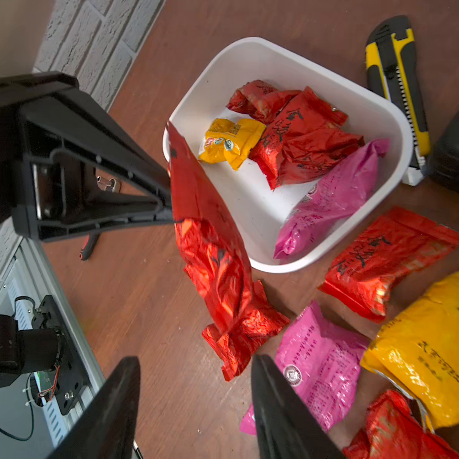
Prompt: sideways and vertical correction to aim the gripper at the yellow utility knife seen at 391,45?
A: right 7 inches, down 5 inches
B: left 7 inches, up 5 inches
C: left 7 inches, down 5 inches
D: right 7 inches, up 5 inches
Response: D

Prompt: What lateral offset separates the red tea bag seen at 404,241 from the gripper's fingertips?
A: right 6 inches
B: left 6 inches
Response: A

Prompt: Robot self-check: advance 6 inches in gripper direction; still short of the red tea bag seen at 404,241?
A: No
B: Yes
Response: A

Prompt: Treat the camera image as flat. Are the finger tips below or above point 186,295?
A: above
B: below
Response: B

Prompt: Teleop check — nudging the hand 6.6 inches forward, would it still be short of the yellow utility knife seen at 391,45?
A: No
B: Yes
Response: B

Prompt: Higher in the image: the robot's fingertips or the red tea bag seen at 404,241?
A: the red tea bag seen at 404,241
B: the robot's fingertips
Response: A

